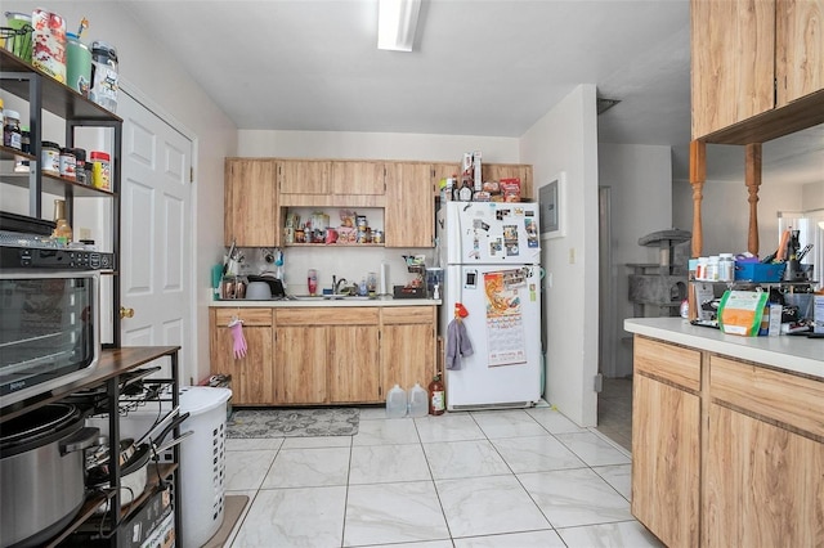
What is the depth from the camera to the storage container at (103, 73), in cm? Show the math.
Edge pixels: (105, 43), (104, 107)
Real span across the view ~ 22.3 cm
Span in pixels = sqrt((105 - 104)**2 + (107 - 43)**2) = 64 px
Focal length ~ 360 px
Distance from the camera = focal length * real span / span in pixels = 360 * 22.3 / 64 = 125.4 cm
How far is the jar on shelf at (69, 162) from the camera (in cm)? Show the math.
Edge pixels: (68, 149), (68, 178)
Real span across the view ~ 9.2 cm
Span in pixels = 178 - 149 = 29 px
Distance from the camera = focal length * real span / span in pixels = 360 * 9.2 / 29 = 114.2 cm
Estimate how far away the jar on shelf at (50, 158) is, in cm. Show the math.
Edge pixels: (51, 141), (50, 174)
Real span across the view ~ 10.0 cm
Span in pixels = sqrt((51 - 50)**2 + (174 - 141)**2) = 33 px
Distance from the camera = focal length * real span / span in pixels = 360 * 10.0 / 33 = 109.1 cm
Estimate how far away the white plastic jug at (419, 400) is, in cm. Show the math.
Edge pixels: (417, 383), (417, 417)
Real span across the view ~ 27.7 cm
Span in pixels = 417 - 383 = 34 px
Distance from the camera = focal length * real span / span in pixels = 360 * 27.7 / 34 = 293.3 cm
